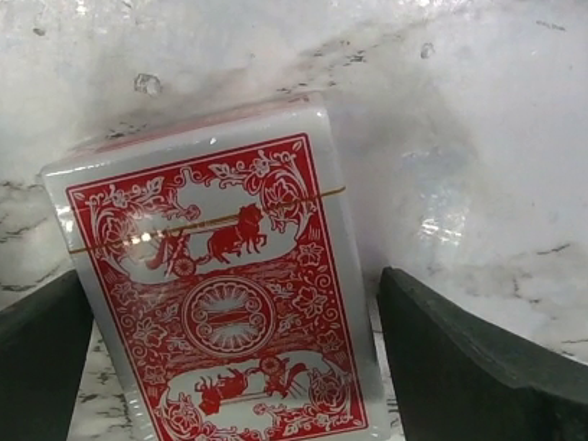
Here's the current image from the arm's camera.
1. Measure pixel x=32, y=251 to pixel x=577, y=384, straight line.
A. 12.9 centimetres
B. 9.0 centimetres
A. 12.9 centimetres
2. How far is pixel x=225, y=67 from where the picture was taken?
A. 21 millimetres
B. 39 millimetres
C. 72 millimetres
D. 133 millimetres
D. 133 millimetres
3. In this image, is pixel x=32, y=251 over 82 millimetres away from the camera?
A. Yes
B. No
A. Yes
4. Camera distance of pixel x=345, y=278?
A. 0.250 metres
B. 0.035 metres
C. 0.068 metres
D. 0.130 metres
D. 0.130 metres
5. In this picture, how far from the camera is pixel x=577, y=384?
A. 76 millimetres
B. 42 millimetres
A. 76 millimetres
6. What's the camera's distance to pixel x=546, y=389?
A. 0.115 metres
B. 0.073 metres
B. 0.073 metres
